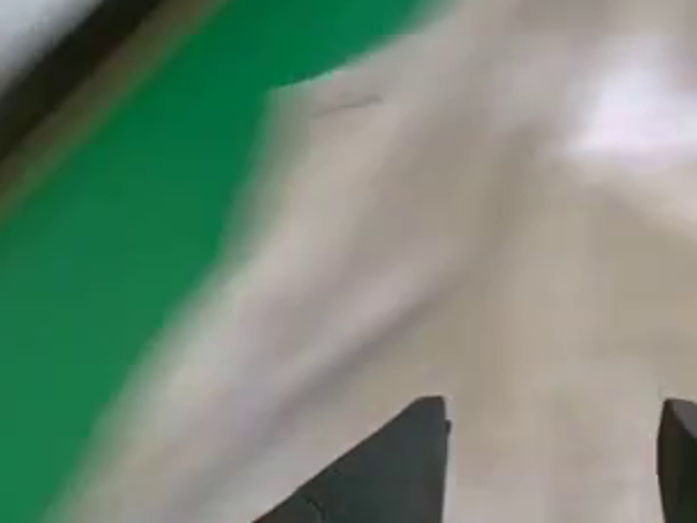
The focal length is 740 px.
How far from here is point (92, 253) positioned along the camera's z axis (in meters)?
0.291

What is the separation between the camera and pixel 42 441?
0.267 metres

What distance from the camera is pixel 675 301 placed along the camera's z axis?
260 millimetres

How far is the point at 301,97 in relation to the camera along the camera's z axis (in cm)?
30.5

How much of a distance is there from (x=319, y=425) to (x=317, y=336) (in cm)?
3.2

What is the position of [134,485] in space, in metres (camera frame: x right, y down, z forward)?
(-0.071, 0.075, 0.258)

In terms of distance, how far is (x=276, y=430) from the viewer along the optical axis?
260 mm

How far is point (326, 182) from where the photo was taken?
0.289 meters

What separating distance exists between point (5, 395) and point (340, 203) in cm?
13.5

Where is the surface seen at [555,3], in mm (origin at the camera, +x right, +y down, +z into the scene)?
(88, -109, 309)

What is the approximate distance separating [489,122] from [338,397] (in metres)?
0.122

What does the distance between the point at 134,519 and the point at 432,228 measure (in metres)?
0.144

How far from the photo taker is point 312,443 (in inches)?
10.11

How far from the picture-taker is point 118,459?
26.2cm

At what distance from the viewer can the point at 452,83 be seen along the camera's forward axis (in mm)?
300

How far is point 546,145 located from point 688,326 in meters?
0.089

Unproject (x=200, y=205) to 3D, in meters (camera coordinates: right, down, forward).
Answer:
(-0.054, -0.021, 0.294)

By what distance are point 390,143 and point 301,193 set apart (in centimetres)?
4.0
